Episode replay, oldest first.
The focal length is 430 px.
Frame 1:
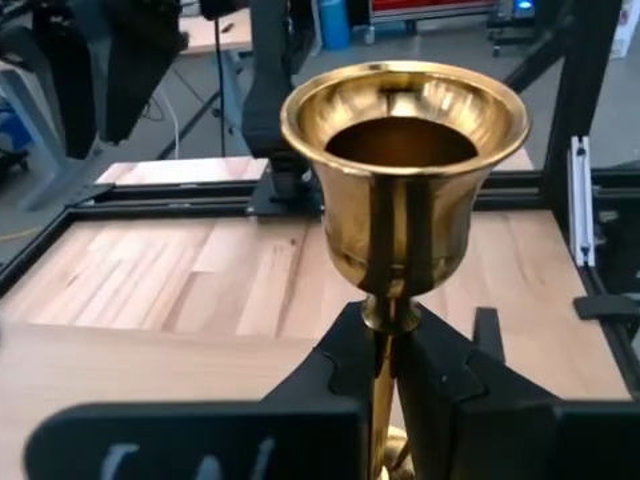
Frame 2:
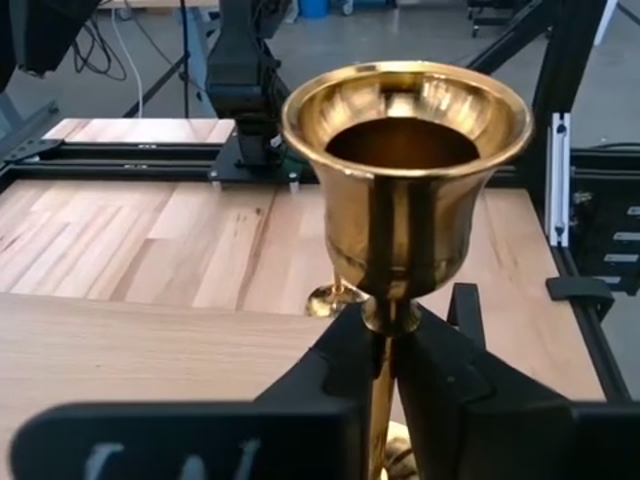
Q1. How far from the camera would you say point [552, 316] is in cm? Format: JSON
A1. {"value_cm": 40.6}

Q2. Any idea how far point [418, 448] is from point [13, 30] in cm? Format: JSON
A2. {"value_cm": 24.8}

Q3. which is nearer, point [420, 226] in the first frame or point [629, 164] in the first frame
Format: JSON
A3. {"value": "point [420, 226] in the first frame"}

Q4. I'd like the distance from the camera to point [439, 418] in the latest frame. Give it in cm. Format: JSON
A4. {"value_cm": 6.9}

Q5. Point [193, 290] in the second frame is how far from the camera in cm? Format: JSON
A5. {"value_cm": 46.4}

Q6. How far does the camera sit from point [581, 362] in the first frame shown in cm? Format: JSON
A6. {"value_cm": 38.9}

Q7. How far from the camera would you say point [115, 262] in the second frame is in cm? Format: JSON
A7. {"value_cm": 50.4}

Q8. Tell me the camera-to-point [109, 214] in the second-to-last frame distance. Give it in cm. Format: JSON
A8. {"value_cm": 69.7}

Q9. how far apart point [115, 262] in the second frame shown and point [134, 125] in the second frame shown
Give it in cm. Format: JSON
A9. {"value_cm": 33.3}

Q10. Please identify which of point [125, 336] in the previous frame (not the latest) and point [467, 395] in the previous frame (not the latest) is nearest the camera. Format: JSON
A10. {"value": "point [467, 395] in the previous frame (not the latest)"}

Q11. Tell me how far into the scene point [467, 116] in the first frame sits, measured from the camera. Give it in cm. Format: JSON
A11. {"value_cm": 8.2}

